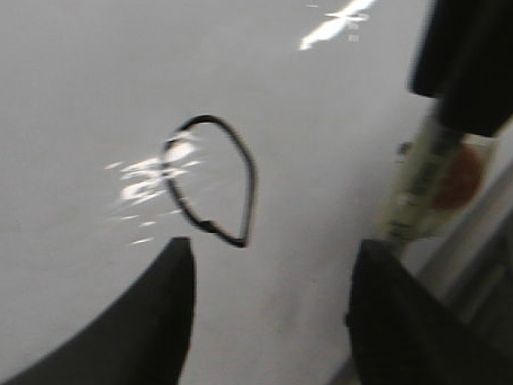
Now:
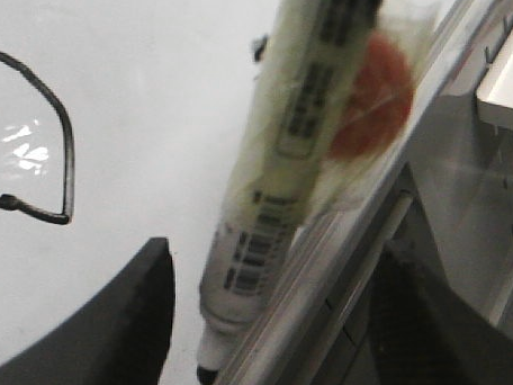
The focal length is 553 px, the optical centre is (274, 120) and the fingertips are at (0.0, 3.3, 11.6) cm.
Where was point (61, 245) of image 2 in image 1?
[238, 262]
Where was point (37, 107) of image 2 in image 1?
[234, 158]
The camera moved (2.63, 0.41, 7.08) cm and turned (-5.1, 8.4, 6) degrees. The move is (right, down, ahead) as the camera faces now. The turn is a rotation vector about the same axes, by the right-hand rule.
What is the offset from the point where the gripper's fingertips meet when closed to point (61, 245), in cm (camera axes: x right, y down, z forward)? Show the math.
Same point in image 1: (238, 262)
Lens distortion: small
With the camera's turn undone = (238, 262) rotated by (5.1, -8.4, -6) degrees = (169, 220)
Disparity in x = 169 − 61 = 108 px
Pixels from centre = 169 − 274 = -105 px
Depth = (focal length × move right − pixels from centre × move ahead) / disparity = (553 × 2.63 − (-105) × 7.08) / 108 = (1454.39 − (-743.4)) / 108 = 2197.79 / 108 = 20.3 cm
Right of the camera = (x − centre x) × depth / focal length = (61 − 274) × 20.3 / 553 = -7.8 cm
Down from the camera = (y − centre y) × depth / focal length = (245 − 120) × 20.3 / 553 = 4.6 cm
From the fingertips = (right, down, depth) − fingertips = (-7.8, 4.6, 20.3) − (0.0, 3.3, 11.6) = (-7.8, 1.3, 8.7) cm
Between the fingers? no
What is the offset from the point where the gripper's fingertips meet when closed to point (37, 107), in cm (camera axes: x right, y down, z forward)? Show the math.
Same point in image 1: (234, 158)
Lens distortion: small
With the camera's turn undone = (234, 158) rotated by (5.1, -8.4, -6) degrees = (153, 117)
Disparity in x = 153 − 37 = 116 px
Pixels from centre = 153 − 274 = -121 px
Depth = (focal length × move right − pixels from centre × move ahead) / disparity = (553 × 2.63 − (-121) × 7.08) / 116 = (1454.39 − (-856.68)) / 116 = 2311.07 / 116 = 19.9 cm
Right of the camera = (x − centre x) × depth / focal length = (37 − 274) × 19.9 / 553 = -8.5 cm
Down from the camera = (y − centre y) × depth / focal length = (107 − 120) × 19.9 / 553 = -0.5 cm
From the fingertips = (right, down, depth) − fingertips = (-8.5, -0.5, 19.9) − (0.0, 3.3, 11.6) = (-8.5, -3.8, 8.3) cm
Between the fingers? no
